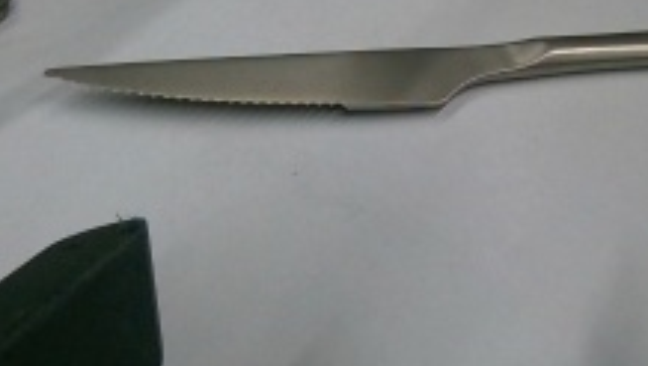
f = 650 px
<question>in the picture how much farther away the spot at pixel (x=170, y=7) is than the spot at pixel (x=512, y=138)</question>
<answer>32 millimetres</answer>
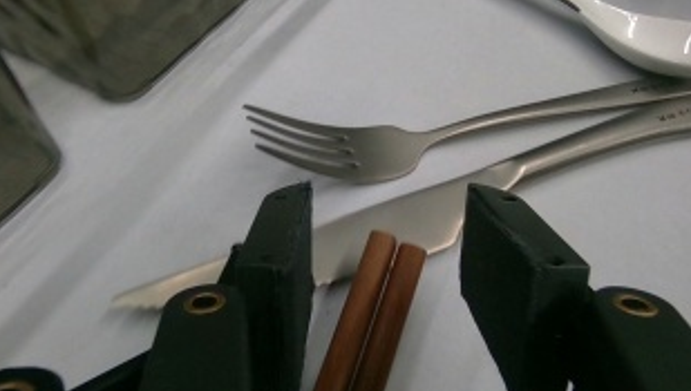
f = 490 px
<question>in the picture how much farther away the spot at pixel (x=535, y=94) is than the spot at pixel (x=316, y=199)</question>
<answer>38 millimetres</answer>
